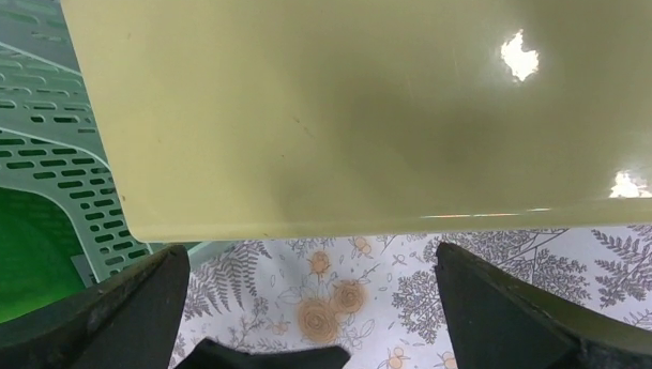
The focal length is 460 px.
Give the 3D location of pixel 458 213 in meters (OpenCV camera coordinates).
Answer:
(0.052, 0.011, 0.182)

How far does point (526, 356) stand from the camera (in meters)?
0.085

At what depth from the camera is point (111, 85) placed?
0.235 metres

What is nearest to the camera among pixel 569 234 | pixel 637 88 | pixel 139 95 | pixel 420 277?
pixel 637 88

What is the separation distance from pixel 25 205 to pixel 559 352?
44.5 cm

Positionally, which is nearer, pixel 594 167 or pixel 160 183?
pixel 594 167

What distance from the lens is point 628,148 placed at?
0.492 ft

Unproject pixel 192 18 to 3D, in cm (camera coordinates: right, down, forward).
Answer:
(-5.9, -7.3, 20.3)

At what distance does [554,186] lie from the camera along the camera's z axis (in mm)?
163

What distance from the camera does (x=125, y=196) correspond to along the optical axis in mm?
256

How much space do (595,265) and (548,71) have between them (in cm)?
22.1

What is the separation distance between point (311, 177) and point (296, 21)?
64 millimetres

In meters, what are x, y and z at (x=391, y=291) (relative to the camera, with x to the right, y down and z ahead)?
(0.054, 0.090, 0.387)

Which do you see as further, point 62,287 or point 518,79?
point 62,287

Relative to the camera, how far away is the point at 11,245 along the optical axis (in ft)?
1.221

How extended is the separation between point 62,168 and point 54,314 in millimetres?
406

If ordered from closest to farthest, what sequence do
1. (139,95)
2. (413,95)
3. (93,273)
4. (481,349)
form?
(481,349)
(413,95)
(139,95)
(93,273)

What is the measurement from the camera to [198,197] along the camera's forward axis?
23.3 centimetres

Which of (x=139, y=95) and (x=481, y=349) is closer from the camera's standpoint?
(x=481, y=349)

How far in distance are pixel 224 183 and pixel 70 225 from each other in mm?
283

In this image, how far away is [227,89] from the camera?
20.7 centimetres

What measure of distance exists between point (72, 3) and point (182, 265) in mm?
170

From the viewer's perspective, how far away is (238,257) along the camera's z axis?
453 mm
